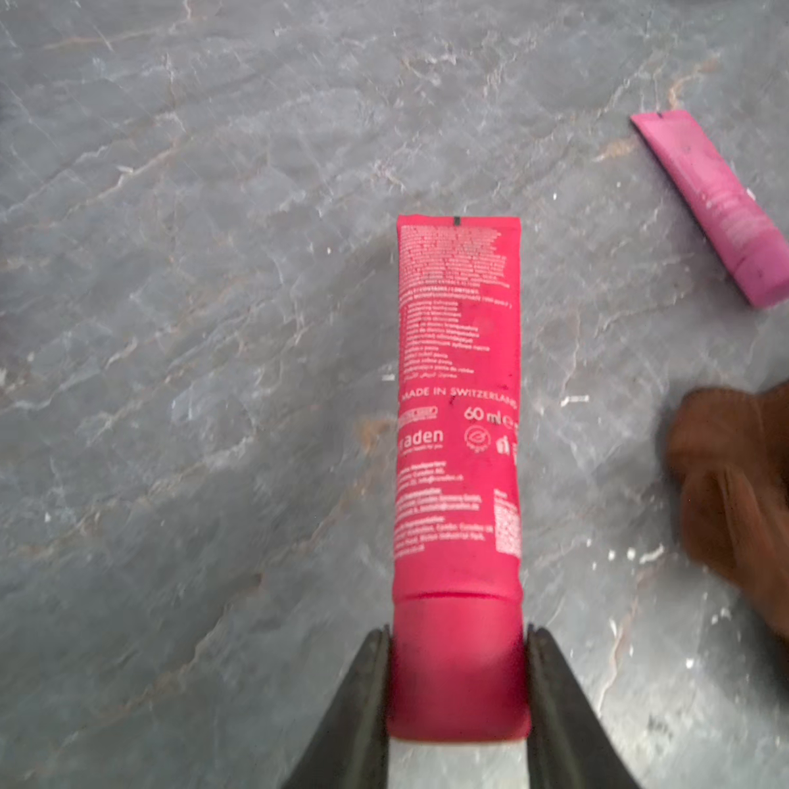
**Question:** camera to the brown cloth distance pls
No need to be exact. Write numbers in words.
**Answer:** twenty-one centimetres

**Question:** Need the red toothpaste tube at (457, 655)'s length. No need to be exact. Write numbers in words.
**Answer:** twelve centimetres

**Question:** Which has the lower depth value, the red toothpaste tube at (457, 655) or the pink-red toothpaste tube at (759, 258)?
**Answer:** the red toothpaste tube

